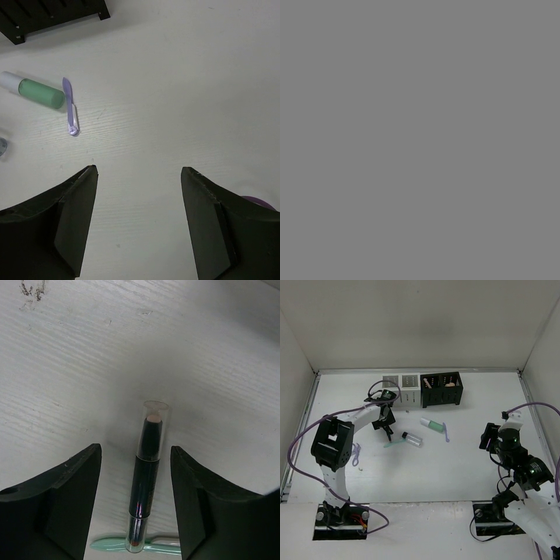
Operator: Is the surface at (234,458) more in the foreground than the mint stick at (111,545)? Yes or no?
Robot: Yes.
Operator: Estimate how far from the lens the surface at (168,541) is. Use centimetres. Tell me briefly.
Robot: The depth of the surface at (168,541) is 19.1 cm.
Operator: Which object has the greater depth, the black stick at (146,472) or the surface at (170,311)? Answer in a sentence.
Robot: In terms of distance to the camera, between the black stick at (146,472) and the surface at (170,311) the larger belongs to the black stick at (146,472).
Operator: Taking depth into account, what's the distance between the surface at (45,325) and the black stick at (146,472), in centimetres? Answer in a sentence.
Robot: Taking depth into account, the surface at (45,325) and the black stick at (146,472) are 11.0 cm apart.
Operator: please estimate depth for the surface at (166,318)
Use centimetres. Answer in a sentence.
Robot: The distance between the lens and the surface at (166,318) is 13.2 cm.
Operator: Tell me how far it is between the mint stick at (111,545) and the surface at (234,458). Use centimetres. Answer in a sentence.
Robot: In the real scene, the mint stick at (111,545) and the surface at (234,458) are separated by 12.5 cm, point to point.
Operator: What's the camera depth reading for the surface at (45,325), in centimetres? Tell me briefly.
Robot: The surface at (45,325) sits 13.3 cm from the camera.
